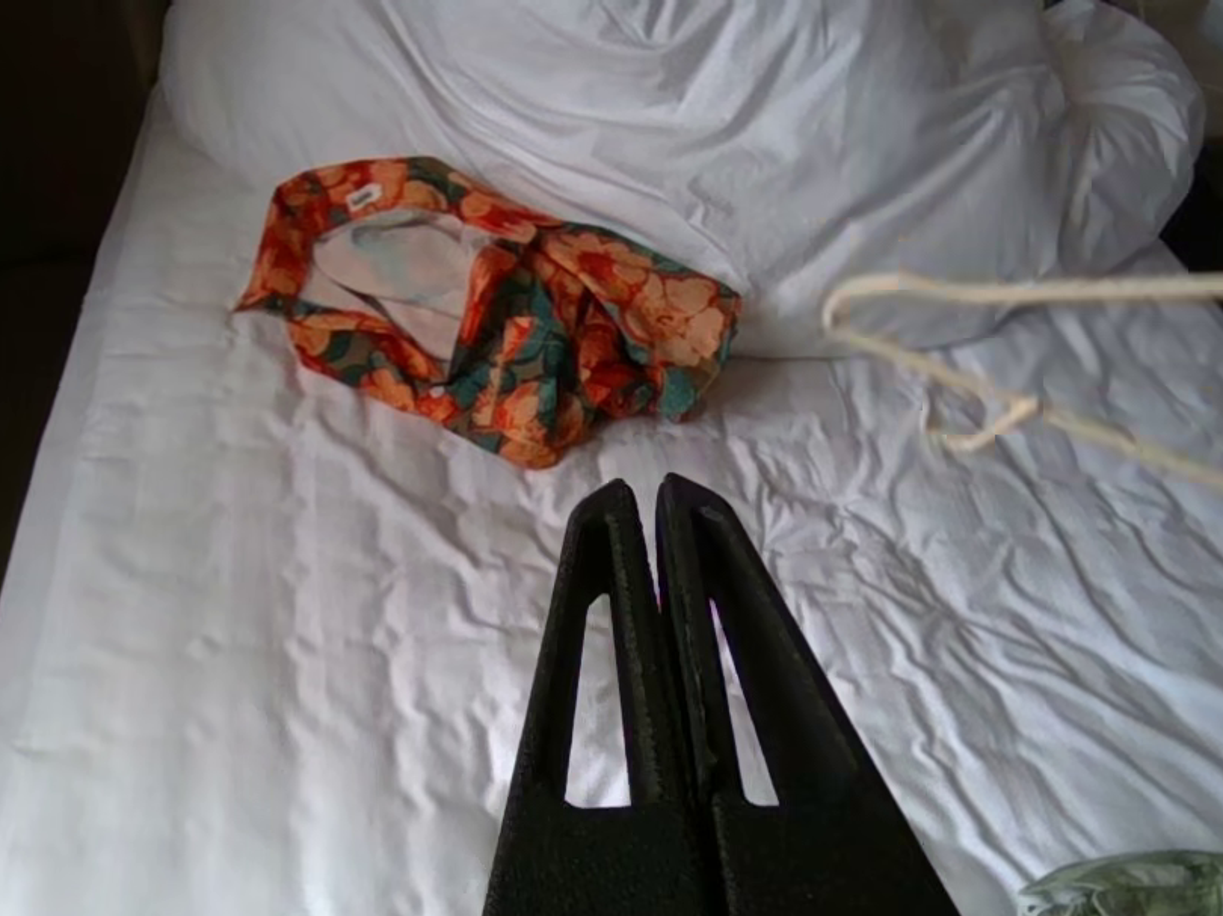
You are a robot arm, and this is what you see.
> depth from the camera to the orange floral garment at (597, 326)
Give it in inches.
About 31.6 in.
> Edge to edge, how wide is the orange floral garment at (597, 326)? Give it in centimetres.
About 20.0 cm.
